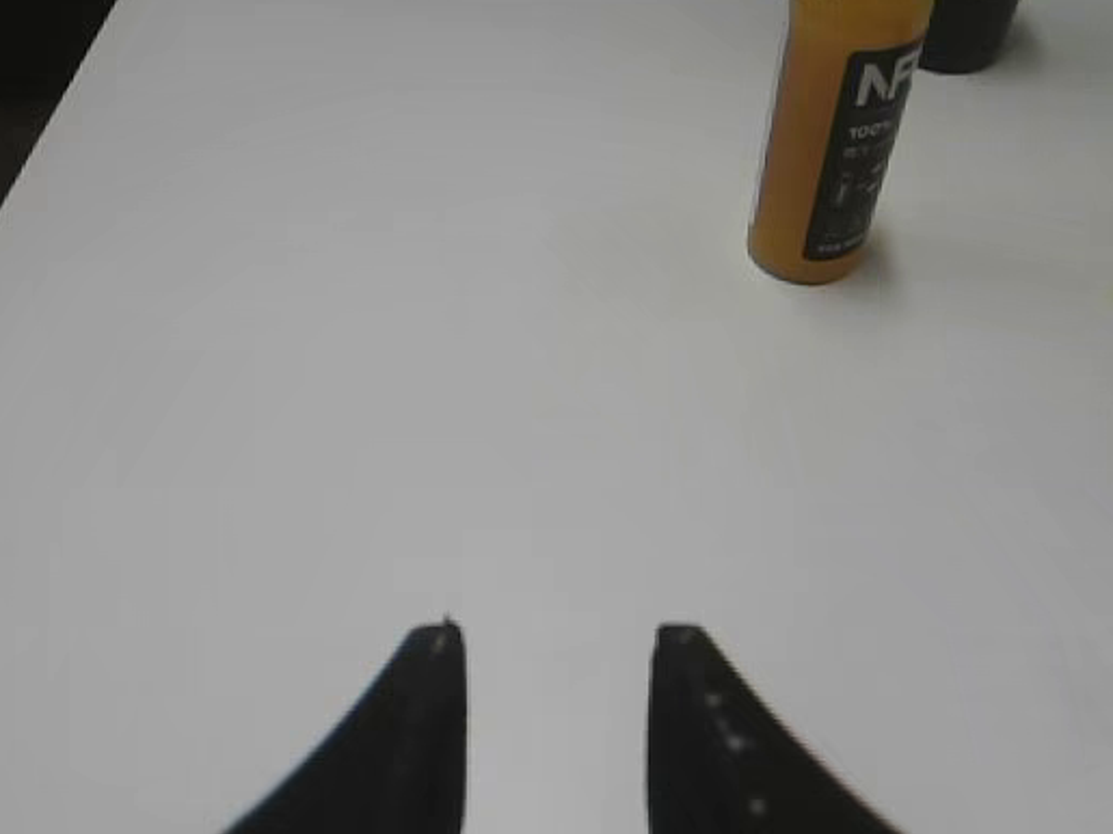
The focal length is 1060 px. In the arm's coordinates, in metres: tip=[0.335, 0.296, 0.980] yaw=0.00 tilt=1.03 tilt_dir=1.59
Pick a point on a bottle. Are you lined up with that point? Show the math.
Bottle: at (839, 117)
Spot straight below the gripper: below the image
Offset right in the image: about 0.096 m
Offset up in the image: about 0.261 m
Image right, in the arm's axes = (cos(yaw), sin(yaw)) = (cos(0.00), sin(0.00)) = (1.000, 0.000)
Image up, in the arm's axes = (-sin(yaw), cos(yaw)) = (0.000, 1.000)
Move = offset right * image right + offset up * image up = 0.096 * (1.000, 0.000) + 0.261 * (0.000, 1.000) = (0.096, 0.261) m
New position = tip + move = (0.335, 0.296) + (0.096, 0.261) = (0.431, 0.557) m
Length of the move = sqrt(0.096^2 + 0.261^2) = 0.278 m
Lined up (within 0.02 m)? 0.278 >= 0.02, so no
